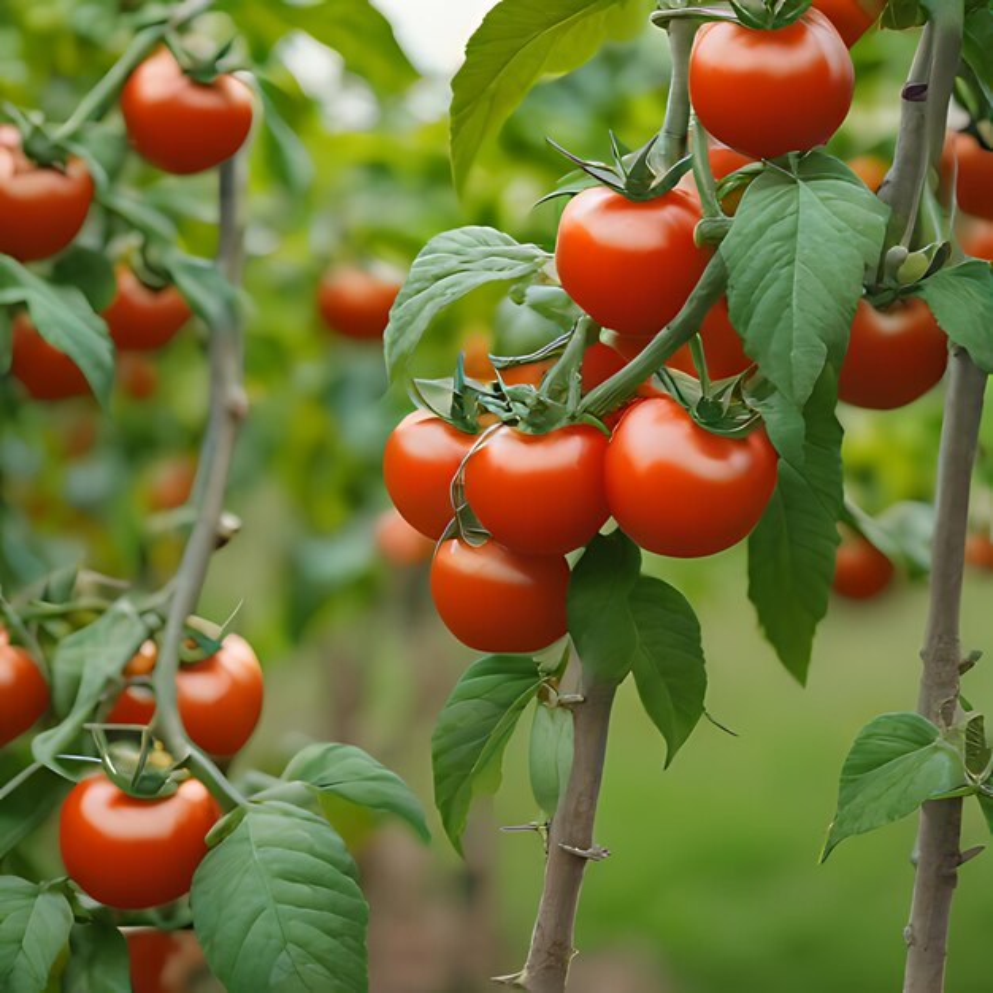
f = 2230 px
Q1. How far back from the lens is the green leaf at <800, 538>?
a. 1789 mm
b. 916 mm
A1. b.

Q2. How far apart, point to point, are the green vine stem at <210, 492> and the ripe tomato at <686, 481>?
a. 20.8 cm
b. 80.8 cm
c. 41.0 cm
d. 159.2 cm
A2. c.

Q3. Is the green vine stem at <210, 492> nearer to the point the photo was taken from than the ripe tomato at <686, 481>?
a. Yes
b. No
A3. b.

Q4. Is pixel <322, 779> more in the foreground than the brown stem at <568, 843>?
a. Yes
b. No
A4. b.

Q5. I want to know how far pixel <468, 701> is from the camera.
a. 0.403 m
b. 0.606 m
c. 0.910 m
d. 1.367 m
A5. c.

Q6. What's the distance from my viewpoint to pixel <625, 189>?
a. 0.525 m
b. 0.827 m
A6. b.

